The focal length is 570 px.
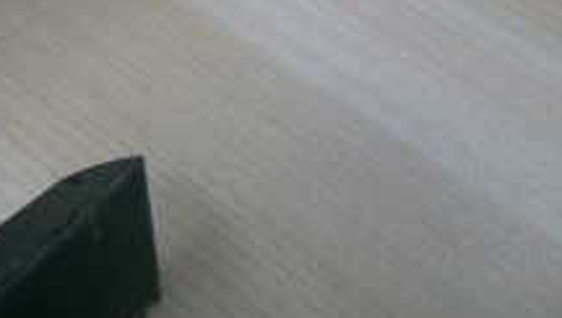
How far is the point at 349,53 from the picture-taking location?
0.386 ft

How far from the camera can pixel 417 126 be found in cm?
10.8

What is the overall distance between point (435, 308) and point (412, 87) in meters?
0.044

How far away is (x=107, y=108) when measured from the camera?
12.1 cm

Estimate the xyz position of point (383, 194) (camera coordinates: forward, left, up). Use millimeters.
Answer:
(103, -19, -6)

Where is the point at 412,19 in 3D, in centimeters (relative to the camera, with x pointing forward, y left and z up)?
(11.9, -2.9, 3.0)

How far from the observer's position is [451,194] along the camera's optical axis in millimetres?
101

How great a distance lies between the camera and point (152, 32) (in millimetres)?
128

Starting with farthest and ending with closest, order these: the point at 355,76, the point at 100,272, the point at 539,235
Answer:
the point at 355,76
the point at 539,235
the point at 100,272

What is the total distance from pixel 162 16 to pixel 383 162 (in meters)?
0.061

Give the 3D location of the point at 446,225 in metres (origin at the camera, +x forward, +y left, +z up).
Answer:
(0.099, -0.030, -0.012)

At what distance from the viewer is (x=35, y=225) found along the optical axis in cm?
6.9

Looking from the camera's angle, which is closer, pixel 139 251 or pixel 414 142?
pixel 139 251

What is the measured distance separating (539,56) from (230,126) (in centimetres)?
6.5

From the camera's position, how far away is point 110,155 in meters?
0.117

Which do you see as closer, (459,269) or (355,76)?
(459,269)

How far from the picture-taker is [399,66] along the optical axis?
0.115 metres

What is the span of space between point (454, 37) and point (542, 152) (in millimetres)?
31

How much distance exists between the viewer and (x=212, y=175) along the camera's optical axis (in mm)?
111

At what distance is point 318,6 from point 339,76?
0.064ft

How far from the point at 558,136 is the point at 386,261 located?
41mm

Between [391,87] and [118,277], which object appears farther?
[391,87]

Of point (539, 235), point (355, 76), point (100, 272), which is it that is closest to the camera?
point (100, 272)
